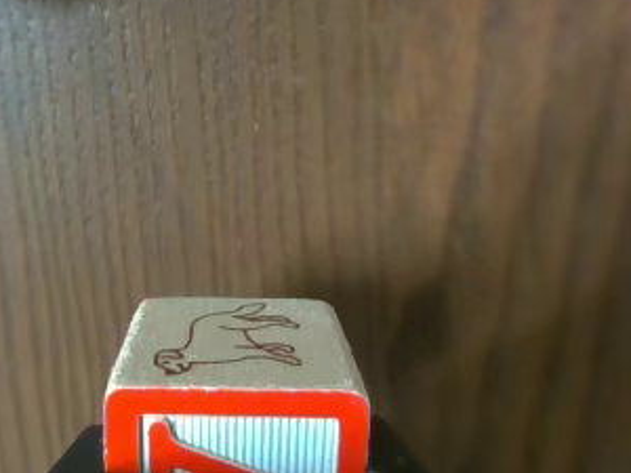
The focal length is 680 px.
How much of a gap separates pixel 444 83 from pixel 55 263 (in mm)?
88

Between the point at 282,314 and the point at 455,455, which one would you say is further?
the point at 455,455

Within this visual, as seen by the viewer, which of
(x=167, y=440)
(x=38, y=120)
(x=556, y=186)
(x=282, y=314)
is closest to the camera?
(x=167, y=440)

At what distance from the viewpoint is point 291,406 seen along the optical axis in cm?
7.4

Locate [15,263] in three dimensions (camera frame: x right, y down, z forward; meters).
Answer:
(-0.063, 0.006, 0.136)

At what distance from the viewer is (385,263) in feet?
0.49

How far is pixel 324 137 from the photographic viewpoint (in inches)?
5.49

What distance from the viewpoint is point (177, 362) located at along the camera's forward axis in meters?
0.08

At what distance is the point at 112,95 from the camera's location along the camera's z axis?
0.13 m

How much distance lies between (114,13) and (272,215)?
2.00 inches

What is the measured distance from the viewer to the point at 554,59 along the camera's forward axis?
0.14 m

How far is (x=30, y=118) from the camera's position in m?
0.13

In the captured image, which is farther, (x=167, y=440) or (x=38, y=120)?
(x=38, y=120)

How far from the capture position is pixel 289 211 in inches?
5.61

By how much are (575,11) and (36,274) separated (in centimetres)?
12.1

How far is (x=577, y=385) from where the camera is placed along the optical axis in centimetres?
16.5

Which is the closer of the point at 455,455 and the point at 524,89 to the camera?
the point at 524,89

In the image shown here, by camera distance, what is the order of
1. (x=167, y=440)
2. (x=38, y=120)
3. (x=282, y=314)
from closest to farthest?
(x=167, y=440), (x=282, y=314), (x=38, y=120)

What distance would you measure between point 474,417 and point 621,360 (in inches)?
1.39

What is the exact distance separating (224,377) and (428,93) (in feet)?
0.28

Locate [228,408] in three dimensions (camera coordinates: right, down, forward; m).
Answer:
(-0.010, 0.018, 0.073)

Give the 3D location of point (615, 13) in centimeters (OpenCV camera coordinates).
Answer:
(5.8, -4.4, 14.3)
